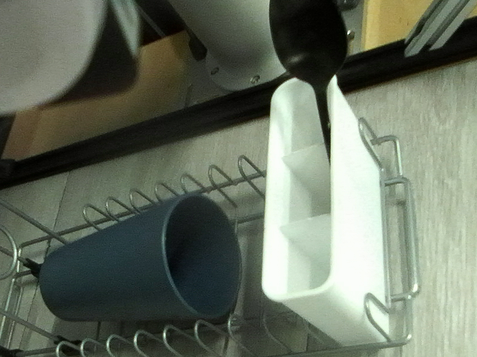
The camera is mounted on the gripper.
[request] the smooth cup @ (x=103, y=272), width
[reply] 7.8 cm
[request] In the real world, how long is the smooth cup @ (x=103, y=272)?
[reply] 15.8 cm
